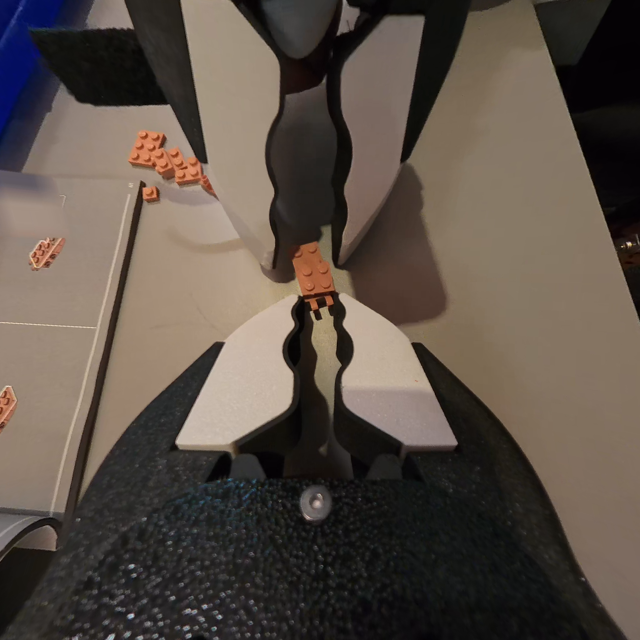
Q: From this vantage point, how far off is the copper-brown plate assy at (314, 273)? Reply in plain English.
A: It's 13.7 cm away.
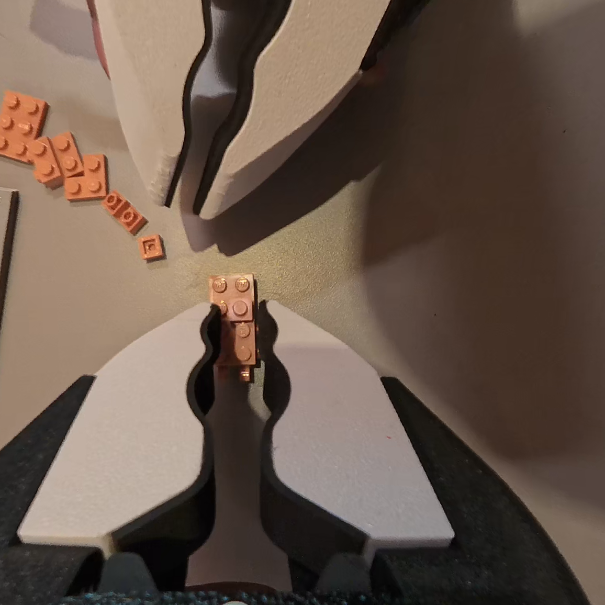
Q: From this vantage point, how far off is point (115, 432)? Reply in plain English.
A: It's 7.3 cm away.
